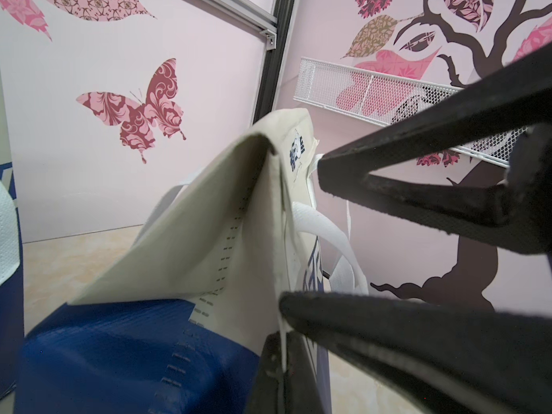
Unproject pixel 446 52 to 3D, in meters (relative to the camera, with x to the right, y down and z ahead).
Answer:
(0.276, -0.235, 0.422)

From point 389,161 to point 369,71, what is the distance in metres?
0.488

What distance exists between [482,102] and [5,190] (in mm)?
201

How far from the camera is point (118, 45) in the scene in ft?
1.380

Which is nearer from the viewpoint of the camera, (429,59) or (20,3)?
(20,3)

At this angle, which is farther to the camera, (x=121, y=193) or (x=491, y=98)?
(x=121, y=193)

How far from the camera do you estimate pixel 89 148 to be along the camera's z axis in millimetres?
445

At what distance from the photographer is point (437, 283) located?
0.464m

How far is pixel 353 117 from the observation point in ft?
1.726

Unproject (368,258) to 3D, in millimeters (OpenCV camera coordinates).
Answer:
(188, 96, 541)

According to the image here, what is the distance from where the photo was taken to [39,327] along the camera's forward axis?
0.100 meters

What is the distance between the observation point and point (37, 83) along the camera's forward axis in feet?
1.218

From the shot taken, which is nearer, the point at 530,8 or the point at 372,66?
the point at 530,8

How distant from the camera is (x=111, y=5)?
0.396 m

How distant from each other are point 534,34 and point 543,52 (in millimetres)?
455

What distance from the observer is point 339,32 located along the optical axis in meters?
0.540

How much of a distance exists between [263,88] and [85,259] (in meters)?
0.492
